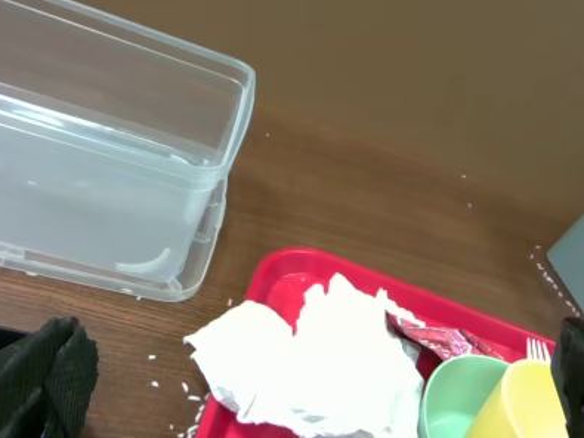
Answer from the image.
> If you stood beside the camera facing the same way as the lens, which side is the red wrapper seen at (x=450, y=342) on, left or right?
right
> With respect to the yellow cup, does a rightward slide of the gripper in the camera image move it away from it or toward it?
toward it
